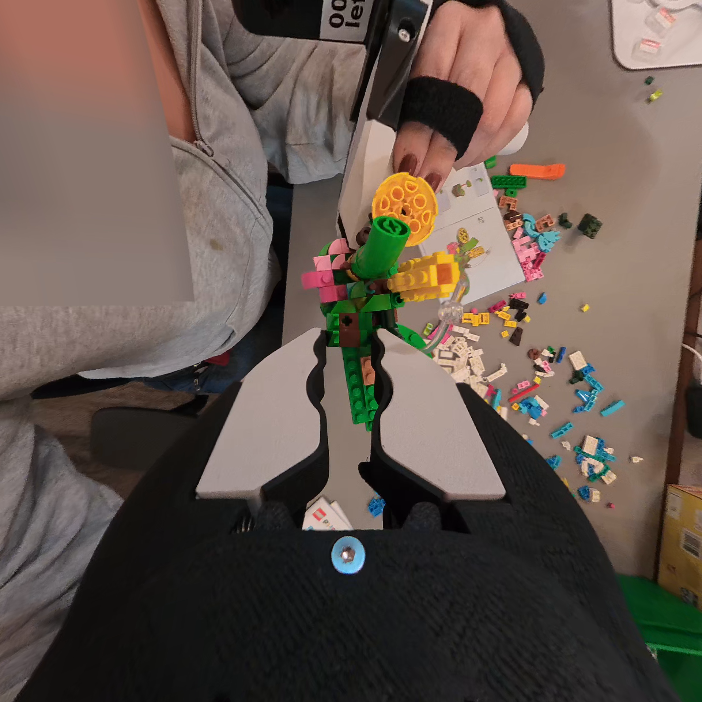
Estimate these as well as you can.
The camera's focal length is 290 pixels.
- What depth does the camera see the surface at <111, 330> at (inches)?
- ~9.3in
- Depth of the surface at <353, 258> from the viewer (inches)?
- ~5.6in
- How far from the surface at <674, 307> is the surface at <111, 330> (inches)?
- ~27.2in
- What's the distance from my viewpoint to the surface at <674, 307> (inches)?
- ~16.8in
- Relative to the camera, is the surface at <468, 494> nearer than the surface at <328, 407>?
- yep
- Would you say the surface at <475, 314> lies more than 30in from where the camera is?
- nope
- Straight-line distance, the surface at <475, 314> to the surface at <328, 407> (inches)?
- ~9.8in
